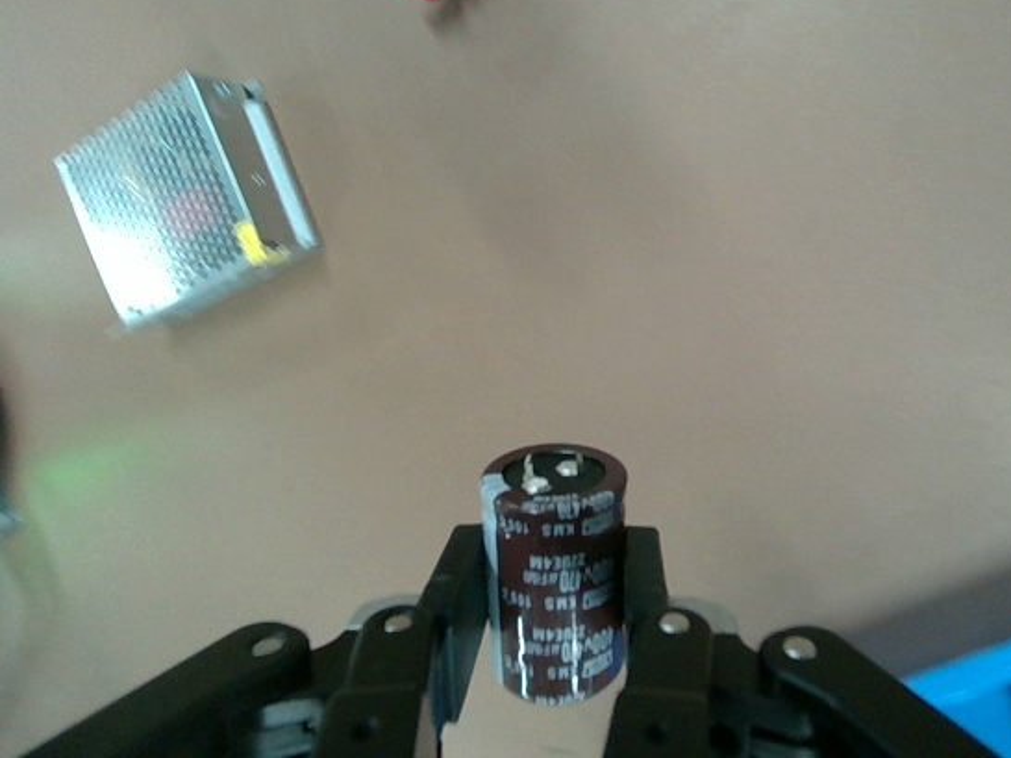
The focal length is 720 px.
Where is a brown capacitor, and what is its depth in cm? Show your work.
Location: (552, 573)
Opposite edges: (554, 445), (554, 705)
Size in the image = 705 - 445 = 260 px
Actual size ~ 5.2 cm
Depth = focal length * actual size / size in the image = 720 * 5.2 / 260 = 14.4 cm
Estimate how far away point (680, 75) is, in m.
0.318
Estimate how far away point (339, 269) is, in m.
0.388
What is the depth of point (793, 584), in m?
0.337
